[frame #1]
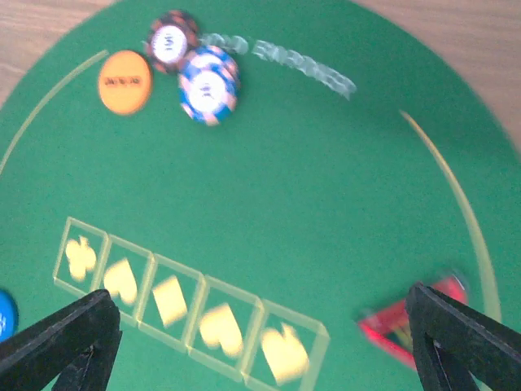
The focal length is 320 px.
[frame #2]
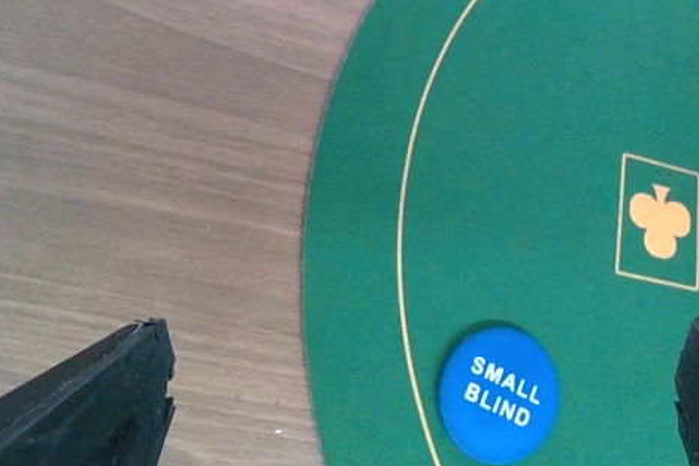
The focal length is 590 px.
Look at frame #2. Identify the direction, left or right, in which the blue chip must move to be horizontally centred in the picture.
left
